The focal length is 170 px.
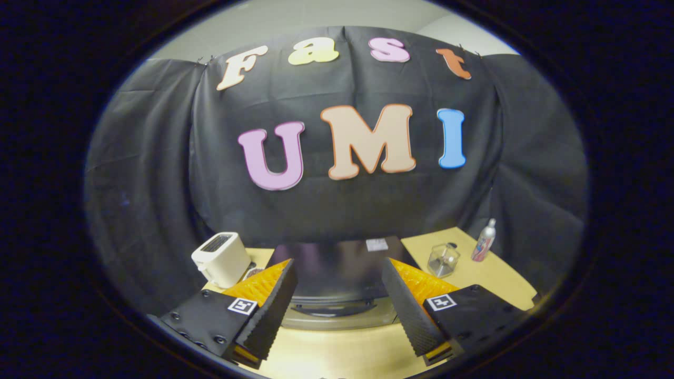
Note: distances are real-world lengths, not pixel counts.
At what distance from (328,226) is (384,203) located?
267 mm

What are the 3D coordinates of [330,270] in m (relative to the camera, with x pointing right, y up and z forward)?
(-0.020, -0.168, 0.311)

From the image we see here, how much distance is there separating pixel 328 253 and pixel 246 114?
2.395ft

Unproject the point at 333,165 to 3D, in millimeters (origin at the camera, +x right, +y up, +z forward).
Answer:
(-30, 138, 650)

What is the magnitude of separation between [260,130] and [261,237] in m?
0.575

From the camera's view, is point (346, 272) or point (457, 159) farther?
point (457, 159)

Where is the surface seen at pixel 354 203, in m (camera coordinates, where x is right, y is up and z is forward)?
(0.054, -0.036, 0.703)

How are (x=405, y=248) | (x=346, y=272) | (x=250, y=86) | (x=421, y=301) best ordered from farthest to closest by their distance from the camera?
(x=250, y=86)
(x=405, y=248)
(x=346, y=272)
(x=421, y=301)

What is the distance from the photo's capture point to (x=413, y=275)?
0.104m

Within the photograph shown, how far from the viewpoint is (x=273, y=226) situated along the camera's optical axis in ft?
2.465

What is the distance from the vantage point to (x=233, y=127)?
24.46 inches

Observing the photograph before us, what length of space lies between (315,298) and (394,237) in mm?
261

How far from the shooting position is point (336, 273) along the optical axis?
0.991 feet

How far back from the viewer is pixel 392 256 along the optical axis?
0.337 m

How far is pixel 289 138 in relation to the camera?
2.050 ft

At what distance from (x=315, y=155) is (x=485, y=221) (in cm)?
103.3

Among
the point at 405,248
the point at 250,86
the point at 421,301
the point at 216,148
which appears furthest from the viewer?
the point at 216,148

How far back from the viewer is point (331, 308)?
12.94 inches

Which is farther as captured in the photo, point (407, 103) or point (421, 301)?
point (407, 103)

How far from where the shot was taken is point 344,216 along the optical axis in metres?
0.722

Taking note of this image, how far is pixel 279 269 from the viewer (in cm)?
11.8

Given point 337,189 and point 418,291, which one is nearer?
point 418,291

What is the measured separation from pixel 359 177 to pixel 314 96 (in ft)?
1.390
